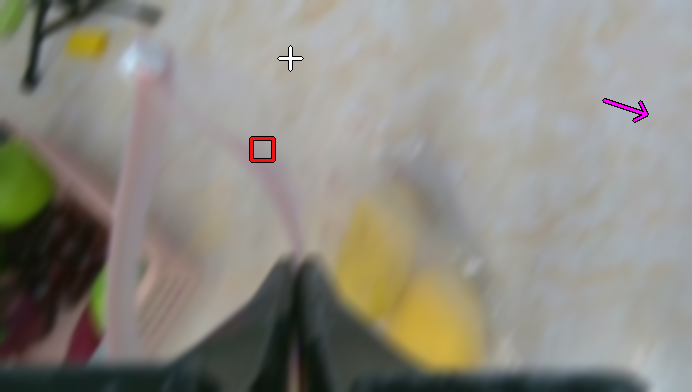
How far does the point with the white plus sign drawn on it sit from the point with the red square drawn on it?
around 9.5 centimetres

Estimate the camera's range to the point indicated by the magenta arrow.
around 37.2 centimetres

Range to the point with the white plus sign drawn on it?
around 47.9 centimetres

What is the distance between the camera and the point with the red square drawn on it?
around 45.5 centimetres

